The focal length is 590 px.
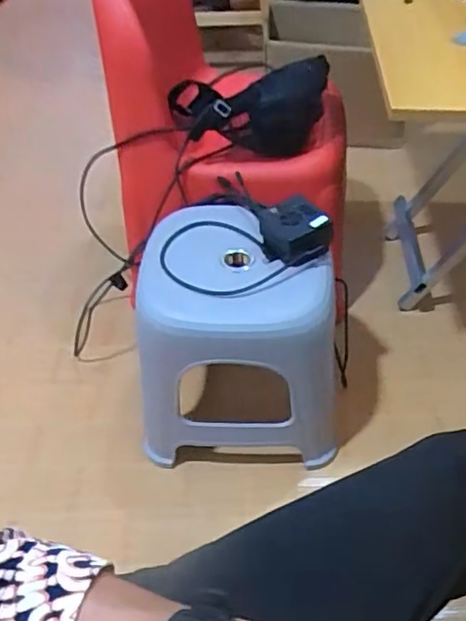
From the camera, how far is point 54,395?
107.0 centimetres

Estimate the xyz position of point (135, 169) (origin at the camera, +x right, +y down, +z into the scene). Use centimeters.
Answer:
(-14.7, -21.6, 100.0)

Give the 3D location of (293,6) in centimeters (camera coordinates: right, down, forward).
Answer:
(16.9, -77.2, 162.1)

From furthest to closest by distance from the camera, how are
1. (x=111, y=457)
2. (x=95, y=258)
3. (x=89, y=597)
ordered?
(x=95, y=258), (x=111, y=457), (x=89, y=597)

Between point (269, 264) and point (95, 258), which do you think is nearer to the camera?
point (269, 264)

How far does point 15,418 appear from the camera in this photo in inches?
41.41

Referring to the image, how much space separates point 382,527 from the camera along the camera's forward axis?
15.80 inches

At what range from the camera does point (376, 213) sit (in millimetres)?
1357

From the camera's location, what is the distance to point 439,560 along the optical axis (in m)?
0.379

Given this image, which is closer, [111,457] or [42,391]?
[111,457]

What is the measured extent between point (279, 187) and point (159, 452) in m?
0.468

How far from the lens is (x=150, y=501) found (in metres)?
0.942

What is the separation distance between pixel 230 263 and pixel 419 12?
0.494m

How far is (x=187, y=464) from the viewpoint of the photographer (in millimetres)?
946

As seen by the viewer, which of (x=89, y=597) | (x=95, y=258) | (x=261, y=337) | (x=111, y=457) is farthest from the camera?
(x=95, y=258)

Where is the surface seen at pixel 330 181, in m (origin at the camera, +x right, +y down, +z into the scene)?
(0.168, -0.213, 1.011)

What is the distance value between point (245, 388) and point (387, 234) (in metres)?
0.563

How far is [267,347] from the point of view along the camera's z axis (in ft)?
2.481

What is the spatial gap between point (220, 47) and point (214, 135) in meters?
1.139

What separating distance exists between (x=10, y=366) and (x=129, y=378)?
258mm

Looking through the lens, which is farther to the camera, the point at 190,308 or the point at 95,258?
the point at 95,258

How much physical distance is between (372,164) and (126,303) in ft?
2.761

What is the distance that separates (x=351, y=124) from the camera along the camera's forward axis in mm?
1605
